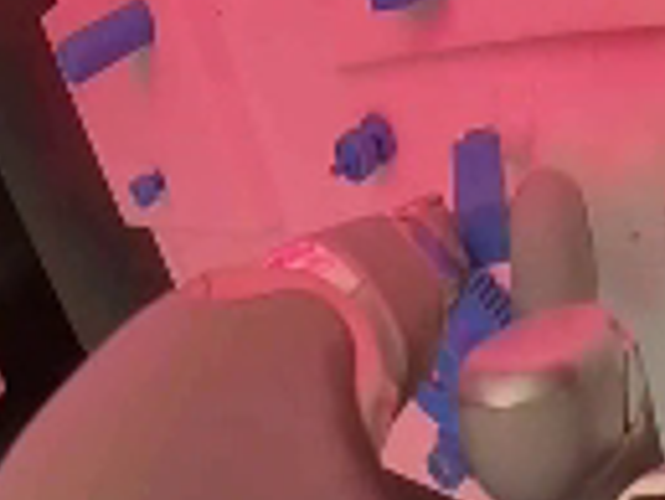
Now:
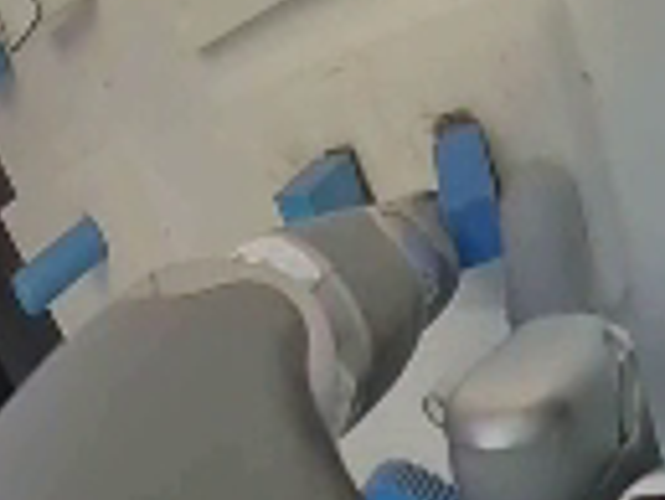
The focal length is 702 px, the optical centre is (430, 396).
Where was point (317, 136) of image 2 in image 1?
out of view
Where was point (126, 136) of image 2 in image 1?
out of view
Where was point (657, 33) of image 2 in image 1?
out of view
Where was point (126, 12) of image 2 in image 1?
out of view
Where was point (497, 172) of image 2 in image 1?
out of view
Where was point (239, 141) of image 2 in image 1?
out of view
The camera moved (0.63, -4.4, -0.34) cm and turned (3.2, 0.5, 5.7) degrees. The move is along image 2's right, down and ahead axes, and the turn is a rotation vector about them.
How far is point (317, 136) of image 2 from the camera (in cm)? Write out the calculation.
Same point in image 1: out of view, so can't triangulate
Estimated depth ≈ 16.3 cm
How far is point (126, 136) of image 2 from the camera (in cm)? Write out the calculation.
Same point in image 1: out of view, so can't triangulate
Estimated depth ≈ 23.1 cm
